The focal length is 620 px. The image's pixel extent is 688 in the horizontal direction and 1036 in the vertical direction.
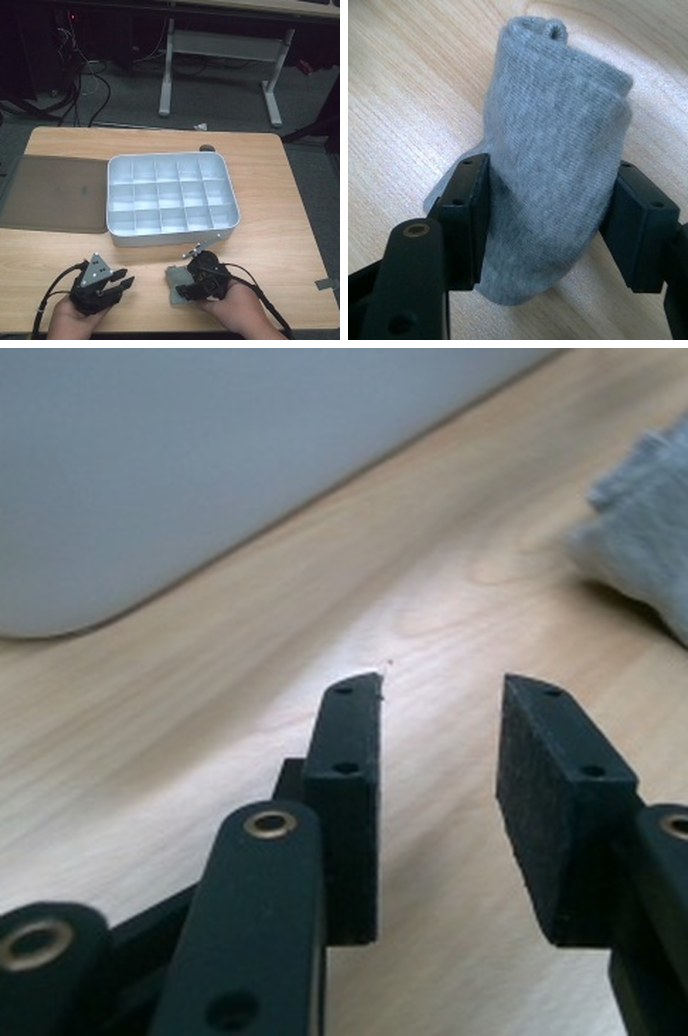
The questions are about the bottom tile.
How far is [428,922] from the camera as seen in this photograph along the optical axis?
117mm

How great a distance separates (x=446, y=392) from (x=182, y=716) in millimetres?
138

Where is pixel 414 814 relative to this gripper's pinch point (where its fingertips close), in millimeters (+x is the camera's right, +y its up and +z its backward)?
(-2, -19, -19)

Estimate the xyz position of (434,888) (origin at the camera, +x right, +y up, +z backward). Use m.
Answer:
(0.018, -0.039, -0.121)

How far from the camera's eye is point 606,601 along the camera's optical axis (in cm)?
17.2

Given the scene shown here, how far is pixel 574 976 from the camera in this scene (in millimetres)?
113

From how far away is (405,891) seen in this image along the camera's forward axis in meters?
0.121

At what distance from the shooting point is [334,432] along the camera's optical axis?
0.169 m

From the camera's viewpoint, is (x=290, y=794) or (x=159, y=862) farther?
(x=159, y=862)

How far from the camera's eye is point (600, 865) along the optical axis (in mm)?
73

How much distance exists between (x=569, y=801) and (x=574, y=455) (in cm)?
18.0

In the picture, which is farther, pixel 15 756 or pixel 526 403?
pixel 526 403

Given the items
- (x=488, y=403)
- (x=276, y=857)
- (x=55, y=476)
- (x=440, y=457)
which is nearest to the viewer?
(x=276, y=857)

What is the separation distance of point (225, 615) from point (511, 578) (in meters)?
0.080

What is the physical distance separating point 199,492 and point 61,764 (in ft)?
0.222

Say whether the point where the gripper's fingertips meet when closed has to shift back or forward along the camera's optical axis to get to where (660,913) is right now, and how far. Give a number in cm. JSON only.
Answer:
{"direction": "back", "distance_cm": 5.2}

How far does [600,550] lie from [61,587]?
130 mm

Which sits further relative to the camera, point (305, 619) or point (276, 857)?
point (305, 619)

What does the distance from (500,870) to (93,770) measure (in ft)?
0.281

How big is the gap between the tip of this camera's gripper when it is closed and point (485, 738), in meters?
0.035

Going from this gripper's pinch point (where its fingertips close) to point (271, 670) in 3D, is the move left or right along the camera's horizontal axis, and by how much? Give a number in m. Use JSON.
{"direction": "left", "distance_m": 0.034}

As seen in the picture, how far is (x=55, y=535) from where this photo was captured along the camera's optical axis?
0.408 ft

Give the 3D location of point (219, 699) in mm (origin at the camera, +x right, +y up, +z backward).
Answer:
(-28, -2, -143)

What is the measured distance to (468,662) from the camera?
0.155 meters

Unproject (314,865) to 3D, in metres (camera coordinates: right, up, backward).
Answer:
(-0.003, -0.018, -0.063)

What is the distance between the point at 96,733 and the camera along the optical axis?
0.444 feet

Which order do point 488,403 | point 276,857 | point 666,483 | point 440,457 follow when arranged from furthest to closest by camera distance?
1. point 488,403
2. point 440,457
3. point 666,483
4. point 276,857
